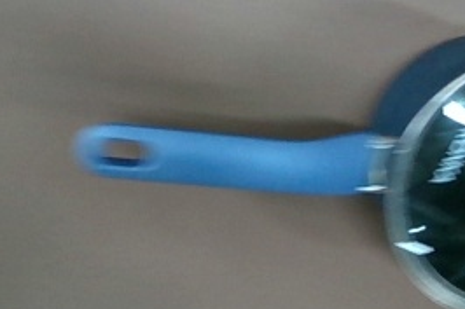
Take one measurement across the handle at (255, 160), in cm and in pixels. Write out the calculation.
True span ≈ 16.7 cm
Edge pixels: (77, 154), (370, 165)
Span in pixels = sqrt((370 - 77)^2 + (165 - 154)^2) = 293 px
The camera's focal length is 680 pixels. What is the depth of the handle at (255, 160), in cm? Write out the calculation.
Depth = focal length * true span / span in pixels = 680 * 16.7 / 293 = 38.8 cm
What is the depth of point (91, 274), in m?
0.48
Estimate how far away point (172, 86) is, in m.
0.45
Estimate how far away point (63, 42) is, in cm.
43.4
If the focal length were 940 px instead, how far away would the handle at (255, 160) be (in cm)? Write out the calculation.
Depth = focal length * true span / span in pixels = 940 * 16.7 / 293 = 53.6 cm
